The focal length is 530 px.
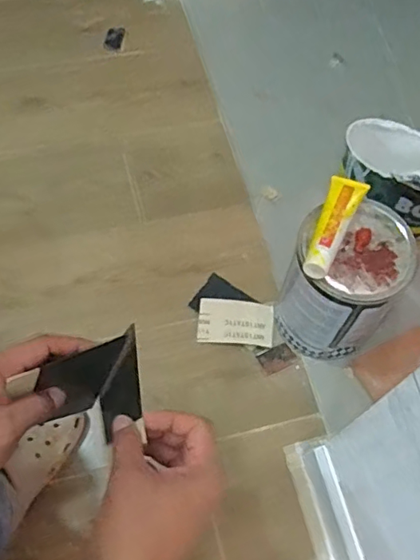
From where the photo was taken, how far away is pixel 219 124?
3.534 ft

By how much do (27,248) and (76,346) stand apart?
0.587 m

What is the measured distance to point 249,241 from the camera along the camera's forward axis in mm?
963

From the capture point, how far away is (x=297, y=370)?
0.830 meters

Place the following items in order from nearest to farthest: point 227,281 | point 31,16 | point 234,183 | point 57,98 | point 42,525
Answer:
point 42,525
point 227,281
point 234,183
point 57,98
point 31,16

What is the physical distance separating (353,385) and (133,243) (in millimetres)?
443

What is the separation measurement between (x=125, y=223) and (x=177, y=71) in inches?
14.28

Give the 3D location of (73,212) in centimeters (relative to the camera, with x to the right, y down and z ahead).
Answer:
(-24.3, -11.7, 99.1)

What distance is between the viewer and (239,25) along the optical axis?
4.357 ft

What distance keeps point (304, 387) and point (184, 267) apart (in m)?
0.292

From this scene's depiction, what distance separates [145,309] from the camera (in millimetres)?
870

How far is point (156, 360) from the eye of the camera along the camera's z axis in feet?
2.709

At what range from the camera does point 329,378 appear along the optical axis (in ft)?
2.771

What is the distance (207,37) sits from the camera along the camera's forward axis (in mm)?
1356

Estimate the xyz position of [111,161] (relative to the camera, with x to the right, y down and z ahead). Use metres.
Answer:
(-0.186, -0.219, 1.056)

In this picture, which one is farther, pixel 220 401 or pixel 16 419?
pixel 220 401

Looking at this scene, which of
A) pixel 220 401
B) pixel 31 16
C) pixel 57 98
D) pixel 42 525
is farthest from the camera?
pixel 31 16

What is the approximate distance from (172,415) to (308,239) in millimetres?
382

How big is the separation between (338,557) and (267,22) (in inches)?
46.01

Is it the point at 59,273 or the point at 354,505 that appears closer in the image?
the point at 354,505

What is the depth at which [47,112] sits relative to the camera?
110.1cm

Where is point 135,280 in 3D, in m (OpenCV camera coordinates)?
(-0.124, 0.003, 0.898)

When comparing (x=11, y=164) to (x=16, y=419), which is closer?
(x=16, y=419)
